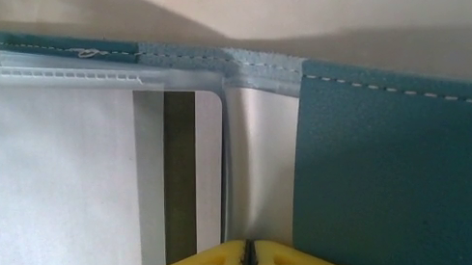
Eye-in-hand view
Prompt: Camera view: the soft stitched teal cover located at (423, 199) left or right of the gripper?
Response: Right.

